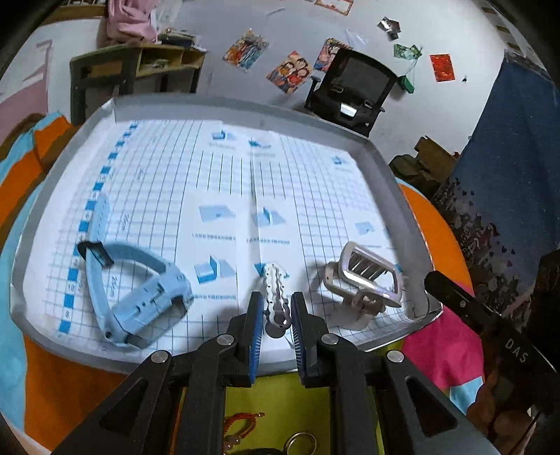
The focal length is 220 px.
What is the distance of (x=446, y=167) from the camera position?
0.981 metres

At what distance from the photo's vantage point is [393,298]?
137mm

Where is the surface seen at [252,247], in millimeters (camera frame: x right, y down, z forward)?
(-18, 3, 157)

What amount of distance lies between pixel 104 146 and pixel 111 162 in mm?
33

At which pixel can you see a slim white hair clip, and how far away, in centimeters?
[275,294], 13.5 centimeters

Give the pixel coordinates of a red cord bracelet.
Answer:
(242,424)

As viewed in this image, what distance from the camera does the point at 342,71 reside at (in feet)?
3.385

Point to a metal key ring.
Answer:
[301, 441]

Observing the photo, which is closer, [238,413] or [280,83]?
[238,413]

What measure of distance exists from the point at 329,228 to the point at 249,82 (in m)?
1.926

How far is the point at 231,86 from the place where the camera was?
1.495 metres

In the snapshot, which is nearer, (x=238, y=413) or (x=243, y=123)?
(x=238, y=413)

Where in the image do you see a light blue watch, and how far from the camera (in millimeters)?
(137,297), 82 millimeters

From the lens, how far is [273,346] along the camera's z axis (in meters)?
0.129

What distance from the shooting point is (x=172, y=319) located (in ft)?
0.333

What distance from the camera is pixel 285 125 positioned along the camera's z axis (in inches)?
9.39

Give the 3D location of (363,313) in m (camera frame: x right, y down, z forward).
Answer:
(0.062, 0.050, 0.141)

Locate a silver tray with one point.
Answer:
(382,164)

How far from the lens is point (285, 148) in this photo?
0.748 feet

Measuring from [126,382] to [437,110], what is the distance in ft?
9.219

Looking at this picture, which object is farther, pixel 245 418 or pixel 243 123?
pixel 243 123

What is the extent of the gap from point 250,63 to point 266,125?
1.798 meters
